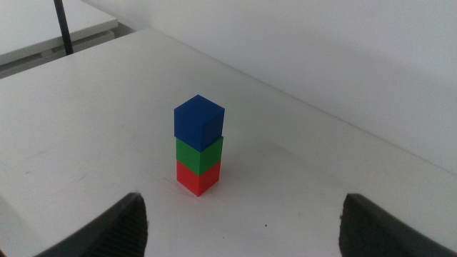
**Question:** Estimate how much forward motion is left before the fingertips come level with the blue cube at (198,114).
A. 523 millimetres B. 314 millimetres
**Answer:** B.

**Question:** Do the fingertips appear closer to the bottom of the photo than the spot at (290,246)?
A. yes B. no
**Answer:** B.

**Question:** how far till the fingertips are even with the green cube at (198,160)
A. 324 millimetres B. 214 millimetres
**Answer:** A.

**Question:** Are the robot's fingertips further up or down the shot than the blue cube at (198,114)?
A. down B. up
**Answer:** A.

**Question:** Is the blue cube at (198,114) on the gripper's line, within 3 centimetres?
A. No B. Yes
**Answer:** A.

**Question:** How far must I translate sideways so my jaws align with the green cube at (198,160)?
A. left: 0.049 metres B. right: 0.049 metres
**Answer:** A.

